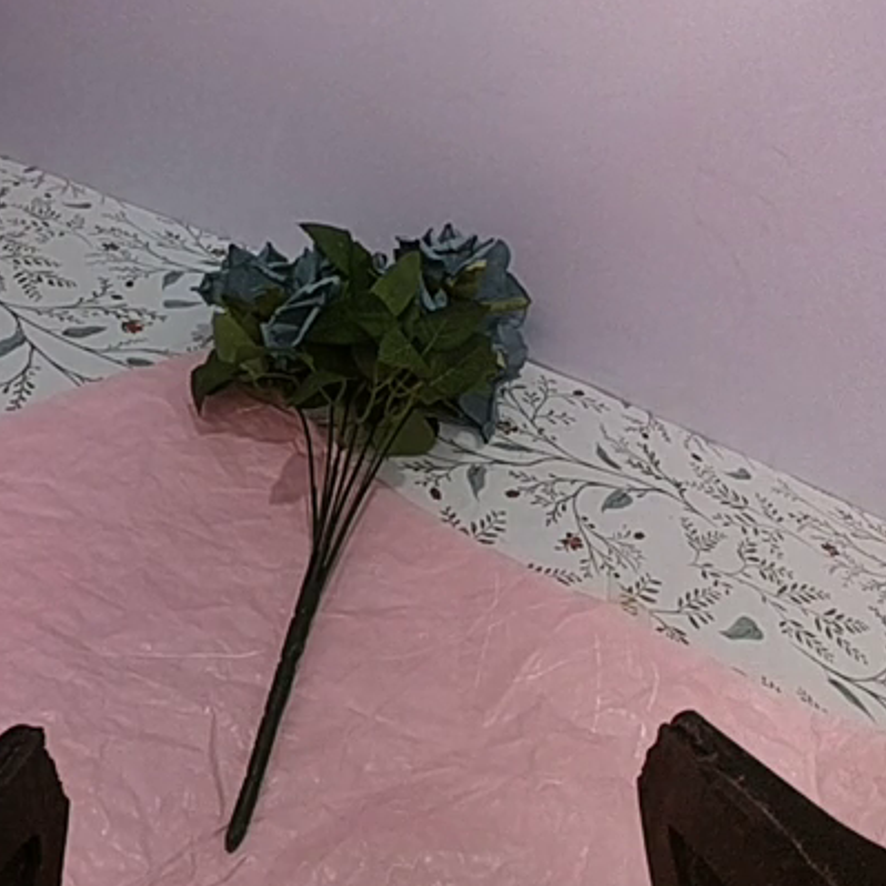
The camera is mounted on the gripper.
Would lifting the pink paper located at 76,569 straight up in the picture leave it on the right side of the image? No
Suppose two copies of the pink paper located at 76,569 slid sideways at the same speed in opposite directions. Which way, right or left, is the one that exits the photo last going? Right
